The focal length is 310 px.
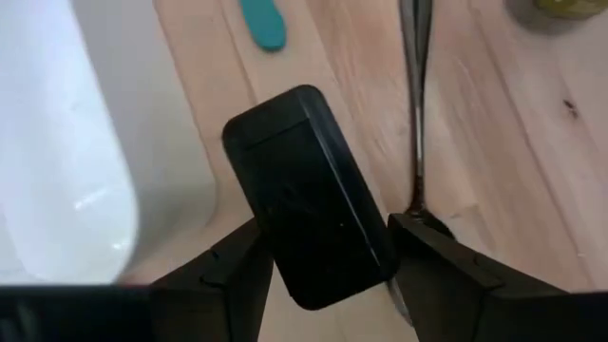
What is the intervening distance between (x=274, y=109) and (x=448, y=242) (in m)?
0.056

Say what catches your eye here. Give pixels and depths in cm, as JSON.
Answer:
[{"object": "black lid", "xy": [304, 194], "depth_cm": 8.0}]

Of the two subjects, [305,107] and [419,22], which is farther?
[419,22]

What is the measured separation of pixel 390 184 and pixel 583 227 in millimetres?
95

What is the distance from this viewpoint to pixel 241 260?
2.70 inches

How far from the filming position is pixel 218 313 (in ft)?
0.179

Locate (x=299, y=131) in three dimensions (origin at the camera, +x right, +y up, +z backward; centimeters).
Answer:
(-0.1, 1.0, -8.0)

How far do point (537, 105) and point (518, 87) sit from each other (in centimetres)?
1.3

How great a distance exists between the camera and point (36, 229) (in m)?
0.175

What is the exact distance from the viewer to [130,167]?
17.1cm

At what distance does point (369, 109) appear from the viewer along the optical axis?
0.162 m

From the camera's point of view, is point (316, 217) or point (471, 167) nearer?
point (316, 217)

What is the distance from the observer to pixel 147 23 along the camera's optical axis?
17.3 cm

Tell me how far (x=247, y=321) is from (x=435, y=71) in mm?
147

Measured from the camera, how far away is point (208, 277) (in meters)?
0.061

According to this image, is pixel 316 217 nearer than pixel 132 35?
Yes

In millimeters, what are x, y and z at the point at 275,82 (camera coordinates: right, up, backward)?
(-15, 48, -167)

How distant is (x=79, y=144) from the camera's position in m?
0.174
